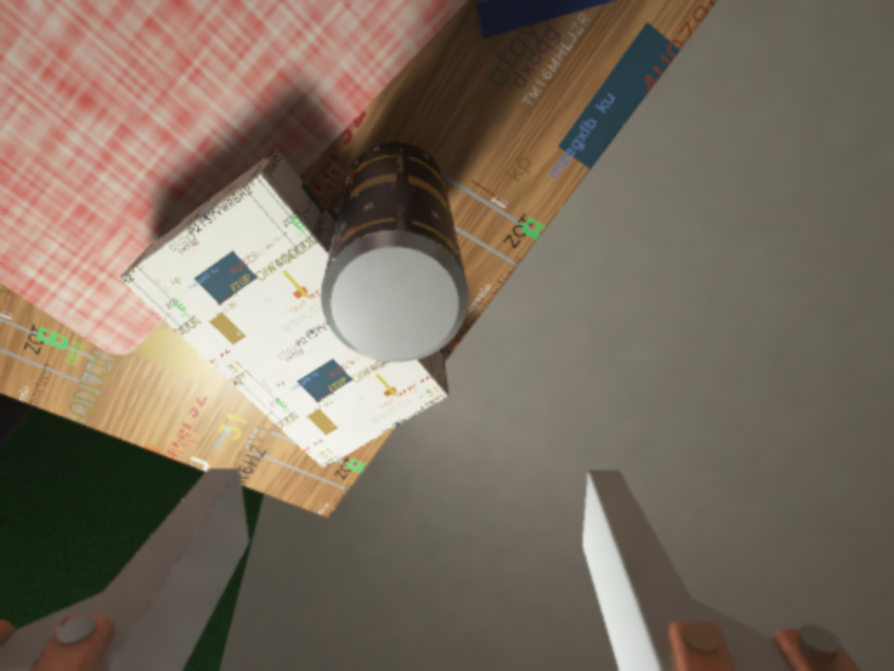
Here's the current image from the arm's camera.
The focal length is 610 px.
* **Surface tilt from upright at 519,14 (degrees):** 90
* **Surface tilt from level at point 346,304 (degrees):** 0
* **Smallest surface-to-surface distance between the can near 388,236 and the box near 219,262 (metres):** 0.011
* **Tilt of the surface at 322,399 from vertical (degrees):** 90
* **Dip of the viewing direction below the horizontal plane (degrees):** 59
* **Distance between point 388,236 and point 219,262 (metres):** 0.132
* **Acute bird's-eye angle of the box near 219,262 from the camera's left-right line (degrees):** 57
